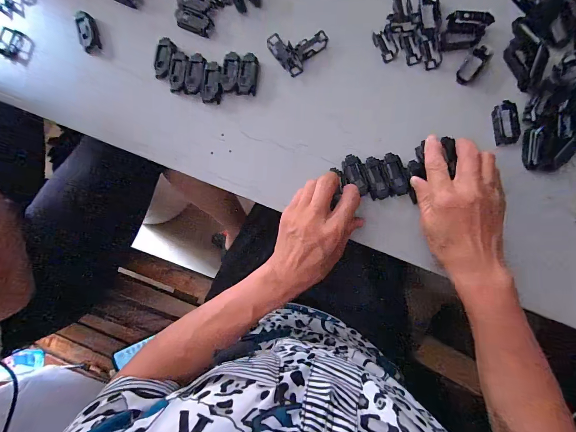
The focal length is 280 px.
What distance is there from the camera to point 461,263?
28.6 centimetres

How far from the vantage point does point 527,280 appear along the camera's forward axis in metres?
0.341

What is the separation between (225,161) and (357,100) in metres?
0.182

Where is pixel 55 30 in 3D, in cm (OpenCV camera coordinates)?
(-31.7, -25.3, 38.6)

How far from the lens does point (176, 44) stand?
14.27 inches

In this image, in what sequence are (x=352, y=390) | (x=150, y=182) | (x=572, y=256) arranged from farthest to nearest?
(x=150, y=182) > (x=572, y=256) > (x=352, y=390)

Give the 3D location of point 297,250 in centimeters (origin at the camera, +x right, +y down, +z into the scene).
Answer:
(1.0, 3.6, 29.4)

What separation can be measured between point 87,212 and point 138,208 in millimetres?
92

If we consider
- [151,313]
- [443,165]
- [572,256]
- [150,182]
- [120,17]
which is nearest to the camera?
[443,165]

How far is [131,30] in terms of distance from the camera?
37.2 centimetres

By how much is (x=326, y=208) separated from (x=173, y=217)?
2.488 ft

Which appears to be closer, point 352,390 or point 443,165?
point 352,390

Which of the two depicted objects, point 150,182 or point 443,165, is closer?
point 443,165

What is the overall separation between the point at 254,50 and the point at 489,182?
30.6 cm

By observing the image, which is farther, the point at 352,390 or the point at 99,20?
the point at 99,20

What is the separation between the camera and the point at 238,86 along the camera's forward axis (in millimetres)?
357

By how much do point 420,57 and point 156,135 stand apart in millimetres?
337

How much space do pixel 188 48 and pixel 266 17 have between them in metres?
0.108

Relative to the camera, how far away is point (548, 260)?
334 millimetres

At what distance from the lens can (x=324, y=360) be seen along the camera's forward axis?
25.5 cm

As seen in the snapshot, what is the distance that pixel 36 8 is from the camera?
1.283 feet

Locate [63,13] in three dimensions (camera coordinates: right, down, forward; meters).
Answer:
(-0.304, -0.274, 0.384)

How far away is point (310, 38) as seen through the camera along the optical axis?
1.159 ft
